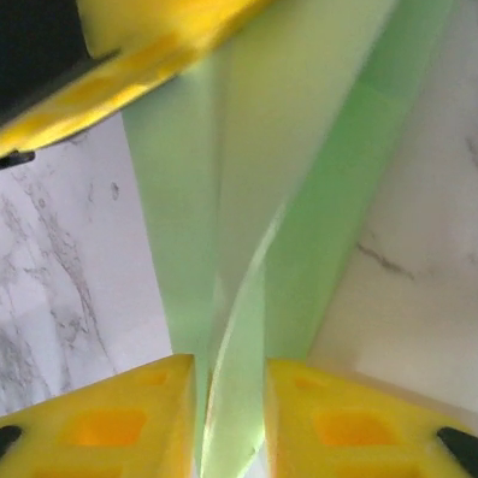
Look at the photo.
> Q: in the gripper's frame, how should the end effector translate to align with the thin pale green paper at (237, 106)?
The move is 1 millimeter right and 48 millimeters up.
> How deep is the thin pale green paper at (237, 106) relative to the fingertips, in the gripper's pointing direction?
Roughly 25 millimeters.
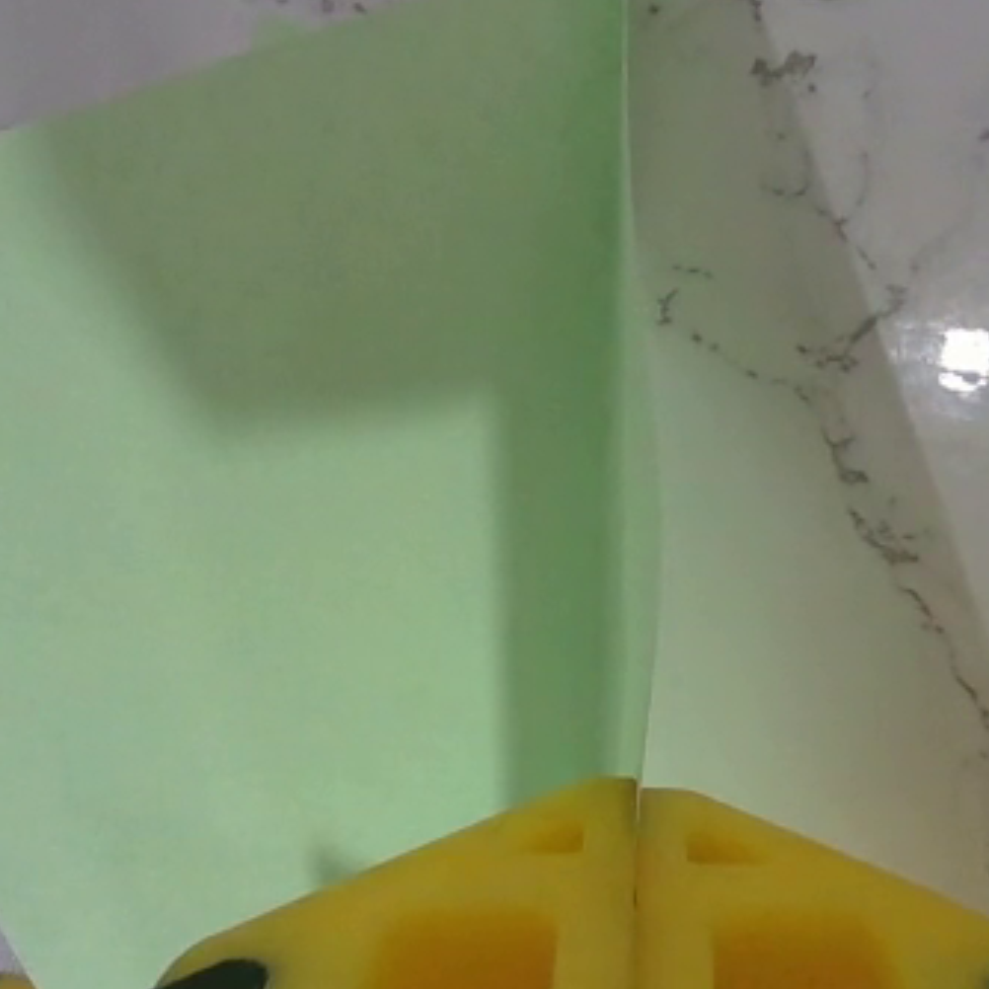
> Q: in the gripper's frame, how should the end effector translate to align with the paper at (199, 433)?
The move is 46 millimeters left and 17 millimeters up.
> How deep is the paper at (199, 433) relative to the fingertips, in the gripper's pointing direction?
Roughly 39 millimeters.
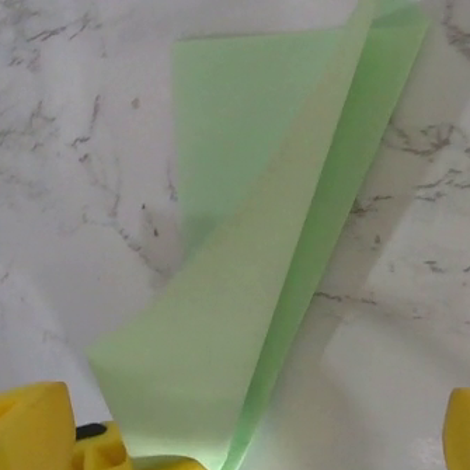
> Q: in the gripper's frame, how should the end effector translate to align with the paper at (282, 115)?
The move is 6 millimeters right and 31 millimeters up.
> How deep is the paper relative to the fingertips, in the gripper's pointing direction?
Roughly 75 millimeters.
